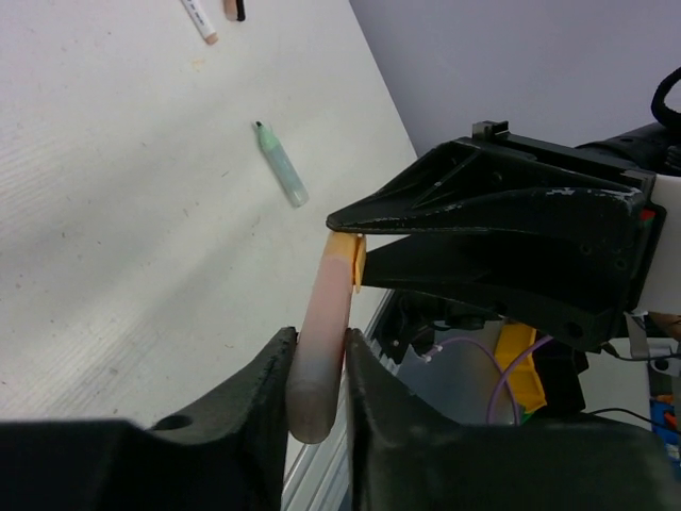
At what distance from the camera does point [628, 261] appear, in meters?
0.159 meters

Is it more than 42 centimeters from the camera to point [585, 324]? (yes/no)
No

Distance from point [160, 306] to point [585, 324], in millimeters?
308 millimeters

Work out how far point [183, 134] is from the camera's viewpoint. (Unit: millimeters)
380 millimeters

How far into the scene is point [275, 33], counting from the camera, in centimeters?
49.4 centimeters

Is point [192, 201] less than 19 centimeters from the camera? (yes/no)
No

